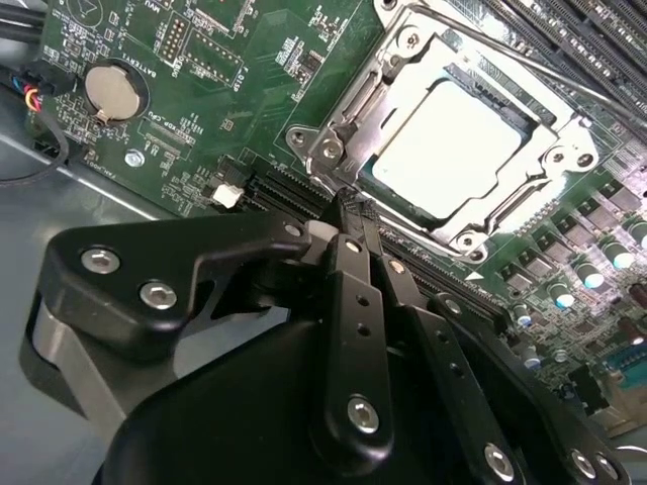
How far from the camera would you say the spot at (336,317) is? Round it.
8 cm

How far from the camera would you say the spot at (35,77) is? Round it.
14 cm

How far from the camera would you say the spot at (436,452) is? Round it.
7 cm

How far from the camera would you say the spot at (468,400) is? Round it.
8 cm

